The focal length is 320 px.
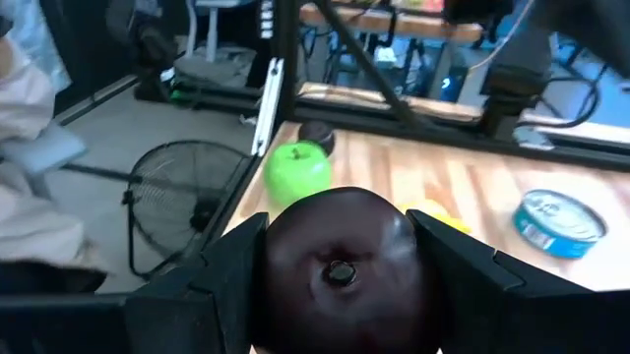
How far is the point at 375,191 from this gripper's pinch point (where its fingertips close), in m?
0.327

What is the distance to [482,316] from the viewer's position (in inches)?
2.61

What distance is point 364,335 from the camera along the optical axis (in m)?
0.071

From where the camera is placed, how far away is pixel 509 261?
6.9cm

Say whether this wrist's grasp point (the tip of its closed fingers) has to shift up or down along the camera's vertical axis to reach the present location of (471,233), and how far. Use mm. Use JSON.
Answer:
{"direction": "down", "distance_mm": 51}

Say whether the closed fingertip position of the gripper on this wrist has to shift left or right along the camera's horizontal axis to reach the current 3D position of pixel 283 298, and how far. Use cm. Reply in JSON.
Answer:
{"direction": "left", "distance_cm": 1.8}

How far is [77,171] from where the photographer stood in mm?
1689

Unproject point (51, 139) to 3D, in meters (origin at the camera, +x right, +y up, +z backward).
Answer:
(-0.387, 0.052, -0.468)

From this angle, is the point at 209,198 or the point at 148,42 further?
the point at 209,198

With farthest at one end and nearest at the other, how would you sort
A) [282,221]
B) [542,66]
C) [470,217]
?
[542,66] → [470,217] → [282,221]

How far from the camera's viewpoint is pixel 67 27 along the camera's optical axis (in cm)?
212.2

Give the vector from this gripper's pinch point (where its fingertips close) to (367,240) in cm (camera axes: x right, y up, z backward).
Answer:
(0.3, 0.3, 3.1)

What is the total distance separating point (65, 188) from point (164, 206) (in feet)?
2.857

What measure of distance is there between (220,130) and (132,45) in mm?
1657

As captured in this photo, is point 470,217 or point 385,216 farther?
point 470,217

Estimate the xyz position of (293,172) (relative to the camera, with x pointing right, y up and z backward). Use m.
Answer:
(-0.021, 0.002, -0.344)

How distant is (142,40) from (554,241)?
2.103ft

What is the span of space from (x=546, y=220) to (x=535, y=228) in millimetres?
15

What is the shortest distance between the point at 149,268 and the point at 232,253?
1.297m

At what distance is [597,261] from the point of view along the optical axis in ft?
1.173

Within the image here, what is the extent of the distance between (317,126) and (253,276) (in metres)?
0.387

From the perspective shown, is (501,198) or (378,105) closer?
(501,198)

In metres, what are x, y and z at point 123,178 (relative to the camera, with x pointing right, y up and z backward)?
(-0.987, -0.020, -1.655)

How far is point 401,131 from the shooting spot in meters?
0.534

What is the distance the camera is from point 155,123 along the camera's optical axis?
85.37 inches

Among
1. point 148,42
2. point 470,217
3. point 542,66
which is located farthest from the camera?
point 148,42

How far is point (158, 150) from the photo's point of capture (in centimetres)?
99.4
